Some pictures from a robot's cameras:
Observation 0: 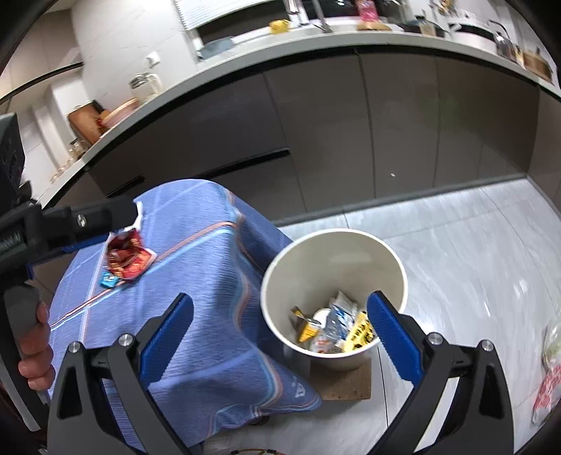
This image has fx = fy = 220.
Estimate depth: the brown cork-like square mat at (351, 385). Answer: 34.9 cm.
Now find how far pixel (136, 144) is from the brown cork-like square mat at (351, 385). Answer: 111.1 cm.
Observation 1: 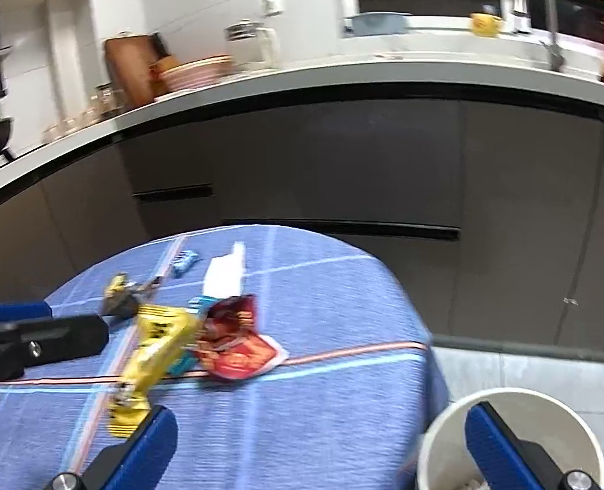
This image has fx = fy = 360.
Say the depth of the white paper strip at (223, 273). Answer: 40.9 cm.
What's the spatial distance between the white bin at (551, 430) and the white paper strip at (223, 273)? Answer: 41.8 cm.
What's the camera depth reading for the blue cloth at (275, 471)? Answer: 19.1 cm.
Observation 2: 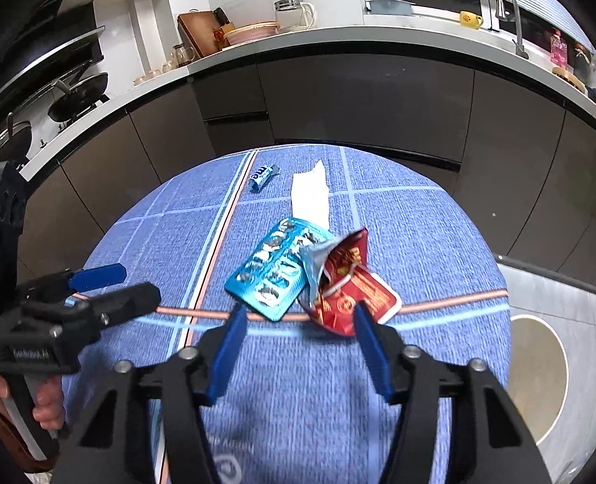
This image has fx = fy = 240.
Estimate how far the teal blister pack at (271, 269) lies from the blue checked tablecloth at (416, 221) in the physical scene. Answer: 15.3 cm.
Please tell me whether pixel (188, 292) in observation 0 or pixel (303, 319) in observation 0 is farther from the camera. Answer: Pixel (303, 319) in observation 0.
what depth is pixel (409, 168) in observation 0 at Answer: 81.8 cm.
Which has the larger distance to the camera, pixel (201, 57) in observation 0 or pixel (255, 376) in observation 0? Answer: Pixel (201, 57) in observation 0.
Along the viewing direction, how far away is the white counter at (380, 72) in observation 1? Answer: 69.9 cm.
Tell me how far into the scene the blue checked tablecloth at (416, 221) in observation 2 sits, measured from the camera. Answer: 22.3 cm.
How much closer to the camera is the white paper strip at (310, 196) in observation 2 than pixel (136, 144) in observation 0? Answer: 46.6 cm.
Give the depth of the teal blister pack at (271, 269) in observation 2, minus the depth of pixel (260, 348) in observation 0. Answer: -4.5 cm.
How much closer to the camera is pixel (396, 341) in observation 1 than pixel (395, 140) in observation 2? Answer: 36.6 cm.
